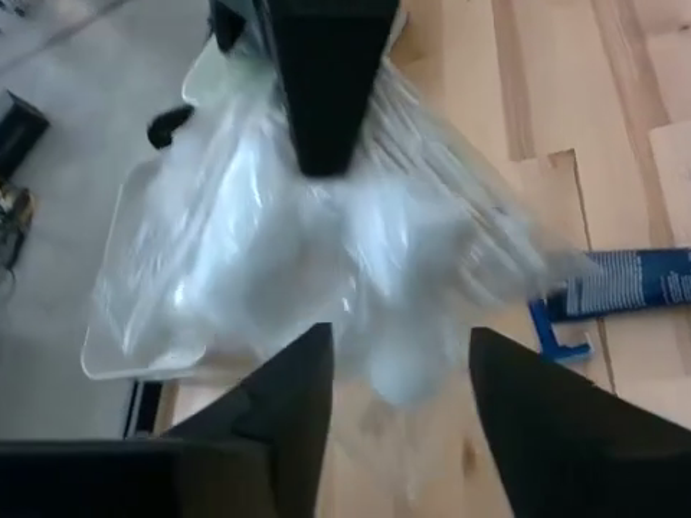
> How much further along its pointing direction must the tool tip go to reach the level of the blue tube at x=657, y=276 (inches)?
5.2 inches
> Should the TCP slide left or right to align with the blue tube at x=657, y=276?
right
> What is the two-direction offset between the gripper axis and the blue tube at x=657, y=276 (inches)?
5.8 inches to the right, then 1.4 inches down
